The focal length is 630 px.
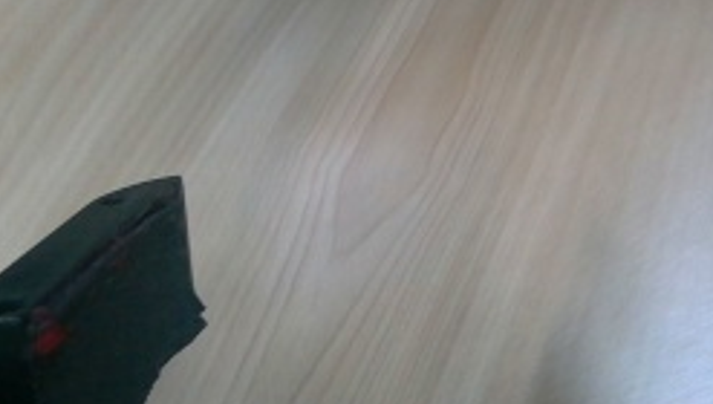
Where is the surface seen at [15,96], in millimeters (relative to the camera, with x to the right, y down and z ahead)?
(-112, -35, 215)

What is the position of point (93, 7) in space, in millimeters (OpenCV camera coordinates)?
(-94, -70, 232)

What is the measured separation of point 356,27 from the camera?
0.209 meters

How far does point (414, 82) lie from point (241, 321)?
88mm

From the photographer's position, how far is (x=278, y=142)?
19.0 centimetres

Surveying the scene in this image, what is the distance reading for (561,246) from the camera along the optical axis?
0.525ft

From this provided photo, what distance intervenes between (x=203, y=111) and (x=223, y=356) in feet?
0.262

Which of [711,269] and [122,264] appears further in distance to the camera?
[711,269]

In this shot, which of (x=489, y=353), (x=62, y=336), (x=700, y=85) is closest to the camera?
(x=62, y=336)

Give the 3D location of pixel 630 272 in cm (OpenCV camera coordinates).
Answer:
(6.9, 1.8, 15.4)

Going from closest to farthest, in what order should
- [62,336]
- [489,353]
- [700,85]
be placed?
[62,336], [489,353], [700,85]

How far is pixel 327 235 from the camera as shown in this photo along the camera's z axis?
0.172 meters

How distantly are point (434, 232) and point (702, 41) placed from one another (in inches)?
4.15

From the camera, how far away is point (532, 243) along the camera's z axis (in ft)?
0.531

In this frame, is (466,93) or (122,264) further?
(466,93)

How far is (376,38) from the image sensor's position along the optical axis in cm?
20.5

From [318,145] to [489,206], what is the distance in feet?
0.176

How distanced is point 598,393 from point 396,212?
0.069 meters

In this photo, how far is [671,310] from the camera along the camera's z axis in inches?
5.82

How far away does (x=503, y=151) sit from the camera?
0.580 ft

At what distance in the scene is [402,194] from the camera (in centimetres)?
17.5

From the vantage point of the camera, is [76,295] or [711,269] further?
[711,269]

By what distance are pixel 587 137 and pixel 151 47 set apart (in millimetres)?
146
